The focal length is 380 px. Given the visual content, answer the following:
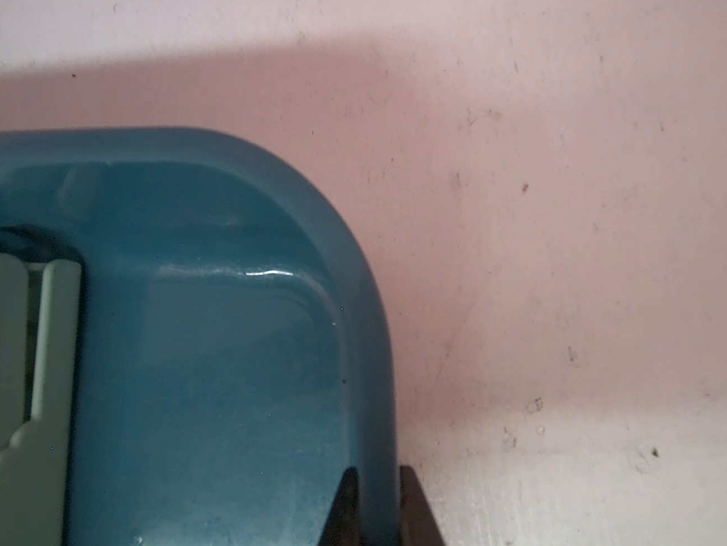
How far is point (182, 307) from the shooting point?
0.148 metres

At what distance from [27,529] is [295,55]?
0.193m

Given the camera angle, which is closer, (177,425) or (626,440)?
(626,440)

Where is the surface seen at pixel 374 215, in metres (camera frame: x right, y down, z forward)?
(0.005, -0.021, 0.146)

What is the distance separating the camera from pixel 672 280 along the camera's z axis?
0.414 feet

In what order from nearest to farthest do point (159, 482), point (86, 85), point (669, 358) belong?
1. point (669, 358)
2. point (159, 482)
3. point (86, 85)

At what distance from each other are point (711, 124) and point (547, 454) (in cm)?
12.4

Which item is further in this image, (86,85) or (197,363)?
(86,85)

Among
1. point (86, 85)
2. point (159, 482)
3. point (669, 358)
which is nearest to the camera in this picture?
point (669, 358)

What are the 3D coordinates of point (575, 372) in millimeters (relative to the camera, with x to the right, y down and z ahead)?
(75, 33, 130)

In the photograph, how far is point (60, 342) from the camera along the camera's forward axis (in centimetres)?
14.7

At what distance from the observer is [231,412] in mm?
145

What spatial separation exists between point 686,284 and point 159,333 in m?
0.193

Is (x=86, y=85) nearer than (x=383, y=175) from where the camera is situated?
No

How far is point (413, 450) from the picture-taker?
0.138 metres

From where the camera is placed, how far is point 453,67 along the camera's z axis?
0.145 m

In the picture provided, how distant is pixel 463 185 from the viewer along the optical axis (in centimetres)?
14.1

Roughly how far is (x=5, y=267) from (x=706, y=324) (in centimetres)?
23.9

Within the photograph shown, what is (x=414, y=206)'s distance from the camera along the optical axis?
5.65 inches

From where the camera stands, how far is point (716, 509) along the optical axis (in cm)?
11.9

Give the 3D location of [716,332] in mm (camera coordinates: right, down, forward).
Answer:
(121, 19, 123)

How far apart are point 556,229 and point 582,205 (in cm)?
1.2

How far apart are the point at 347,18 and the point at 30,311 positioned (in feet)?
0.525
